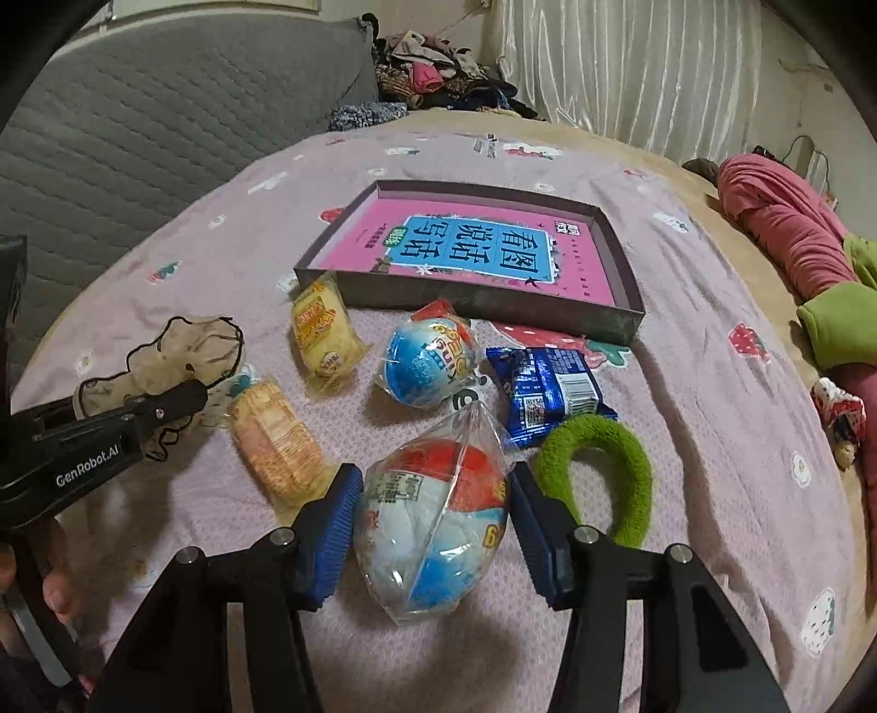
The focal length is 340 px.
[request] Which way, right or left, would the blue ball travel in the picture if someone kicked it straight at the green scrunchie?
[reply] Right
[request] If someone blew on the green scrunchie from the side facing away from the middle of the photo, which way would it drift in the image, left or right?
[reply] Left
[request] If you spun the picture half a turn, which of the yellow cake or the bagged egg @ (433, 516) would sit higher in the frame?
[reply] The bagged egg
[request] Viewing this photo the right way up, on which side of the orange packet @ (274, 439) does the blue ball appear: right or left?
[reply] Right
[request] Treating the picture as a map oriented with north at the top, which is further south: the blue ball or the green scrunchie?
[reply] The green scrunchie
